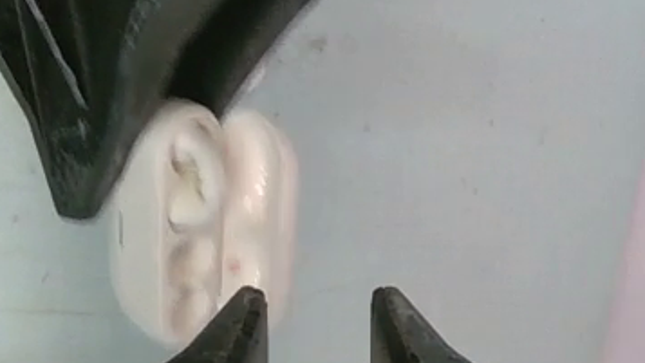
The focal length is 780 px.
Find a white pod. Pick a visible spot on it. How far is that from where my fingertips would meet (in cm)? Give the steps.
Where the fingertips would meet: pixel (315, 297), depth ≈ 14.9 cm
White pod: pixel (203, 203), depth ≈ 20.0 cm
Ahead = object depth − fingertip depth = 20.0 − 14.9 = 5.1 cm
Right of the fingertips ≈ -2.9 cm
Down from the fingertips ≈ -1.8 cm
Total distance = √(ahead² + right² + down²) = √(5.1² + (-2.9)² + (-1.8)²) = 6.1 cm
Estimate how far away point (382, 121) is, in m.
0.540
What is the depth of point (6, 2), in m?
0.182
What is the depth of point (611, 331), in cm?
79.2
